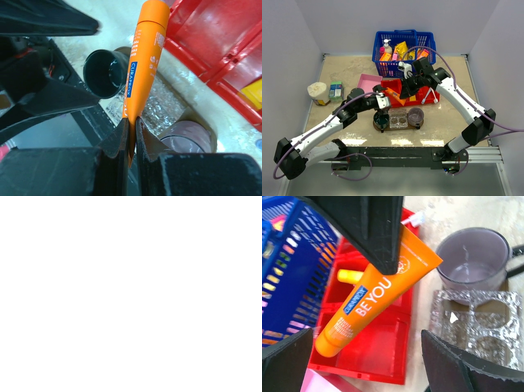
Input: Must the jaws be moved left so they line up with the blue basket at pixel (262, 283)?
Output: yes
Input: how much left or right till im lined up with the toothpaste at pixel (373, 292)
Output: right 0.6 cm
Input: how far ahead of the gripper tips is the blue basket at pixel (262, 283) along its axis
Output: approx. 16.4 cm
Input: Find the depth of the toothpaste at pixel (373, 292).
Output: approx. 16.0 cm
